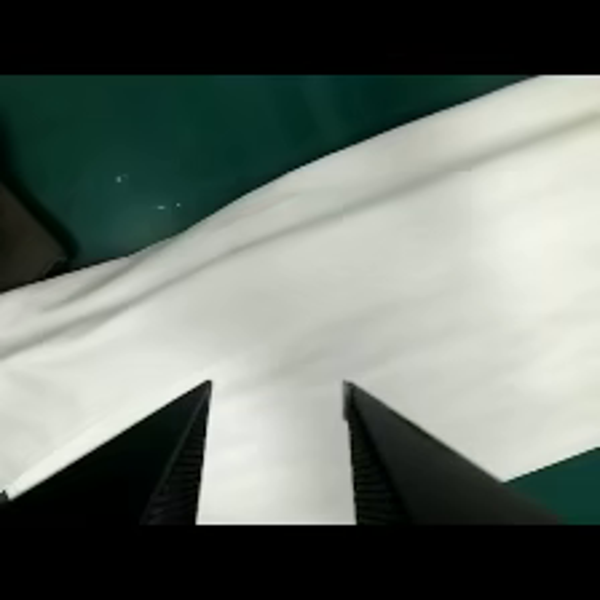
Estimate how far from the lens point x=478, y=376 is. Measure in m. Digits only.
0.324

I need to know: is point x=491, y=277 over 0.1 metres from the camera?
Yes

What is the depth value of point x=287, y=419 in m? Digits only.
0.330

What distance is point x=76, y=229 from the camera at in m? Digits only.
0.331

